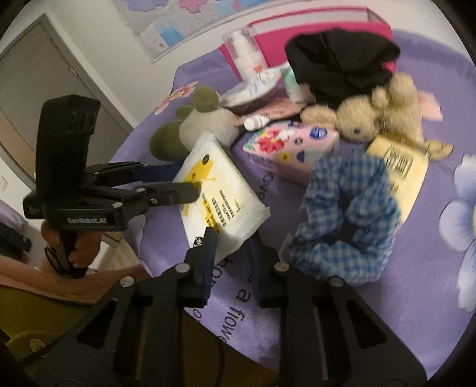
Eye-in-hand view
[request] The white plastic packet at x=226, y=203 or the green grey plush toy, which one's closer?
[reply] the white plastic packet
